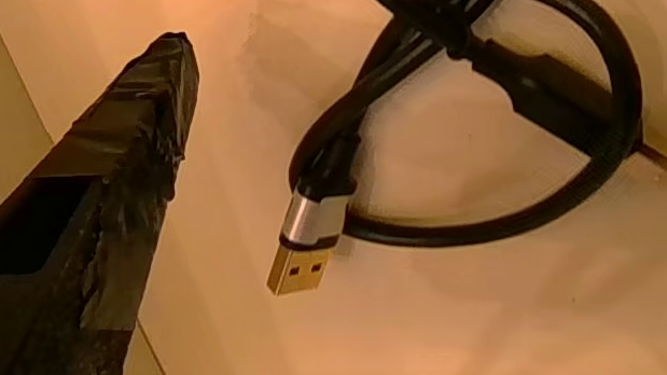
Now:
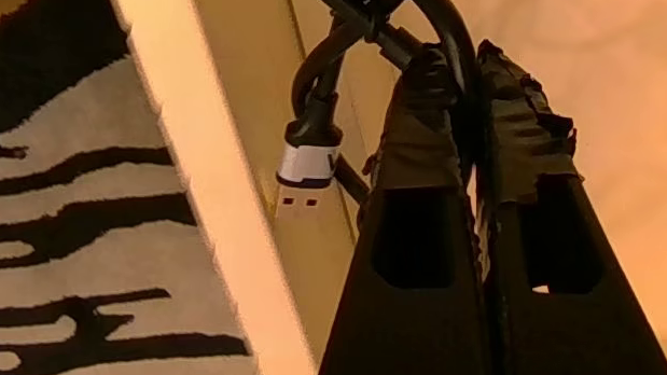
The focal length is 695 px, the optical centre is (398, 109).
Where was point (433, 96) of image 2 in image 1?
on the gripper
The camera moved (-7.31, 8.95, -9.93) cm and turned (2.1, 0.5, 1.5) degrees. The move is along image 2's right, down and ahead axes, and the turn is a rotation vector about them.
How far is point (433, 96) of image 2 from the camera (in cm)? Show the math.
Same point in image 1: it moves with the camera, so can't triangulate
Depth by eye ≈ 11.7 cm
